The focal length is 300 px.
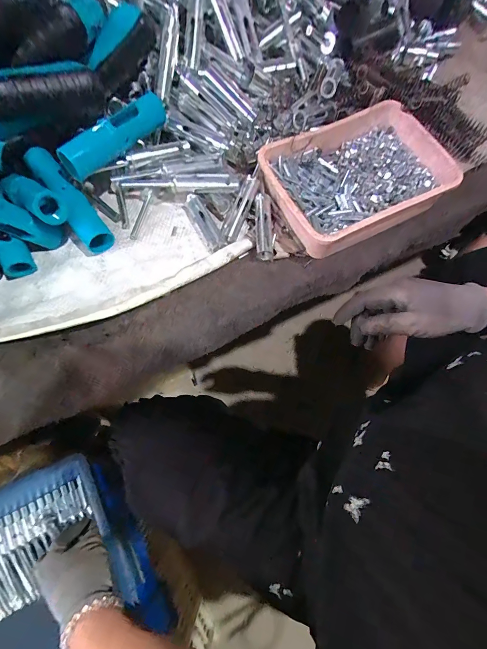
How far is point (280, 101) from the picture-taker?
0.414 metres

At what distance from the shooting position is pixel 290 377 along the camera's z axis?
89.7 centimetres

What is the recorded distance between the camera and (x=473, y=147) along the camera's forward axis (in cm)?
42.4

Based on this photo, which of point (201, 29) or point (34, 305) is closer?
point (34, 305)

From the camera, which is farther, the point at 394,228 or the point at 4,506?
the point at 4,506

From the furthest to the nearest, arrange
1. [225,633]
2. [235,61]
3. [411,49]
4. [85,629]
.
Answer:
1. [225,633]
2. [411,49]
3. [235,61]
4. [85,629]

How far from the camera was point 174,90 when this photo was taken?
407 mm

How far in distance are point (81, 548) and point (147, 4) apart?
0.646 meters

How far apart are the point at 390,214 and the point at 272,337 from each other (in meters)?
0.583

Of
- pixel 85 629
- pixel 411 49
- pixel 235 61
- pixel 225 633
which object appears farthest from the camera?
pixel 225 633

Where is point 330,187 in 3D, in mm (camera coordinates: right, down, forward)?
(103, -153, 373)

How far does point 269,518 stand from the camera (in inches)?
12.81

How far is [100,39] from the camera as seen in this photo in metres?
0.392

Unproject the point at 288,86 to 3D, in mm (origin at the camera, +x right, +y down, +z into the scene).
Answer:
(60, -290, 428)

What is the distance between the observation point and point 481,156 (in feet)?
1.382

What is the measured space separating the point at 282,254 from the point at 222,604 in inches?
32.34

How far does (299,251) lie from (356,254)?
6.8cm

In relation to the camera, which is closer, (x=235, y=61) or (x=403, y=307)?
(x=403, y=307)

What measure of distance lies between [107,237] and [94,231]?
1.3 centimetres

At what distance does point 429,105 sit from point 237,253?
1.029 ft

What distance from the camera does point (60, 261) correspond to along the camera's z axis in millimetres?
357

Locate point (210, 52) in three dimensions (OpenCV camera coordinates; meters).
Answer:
(-0.035, -0.311, 0.412)

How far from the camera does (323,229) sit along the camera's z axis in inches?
13.84
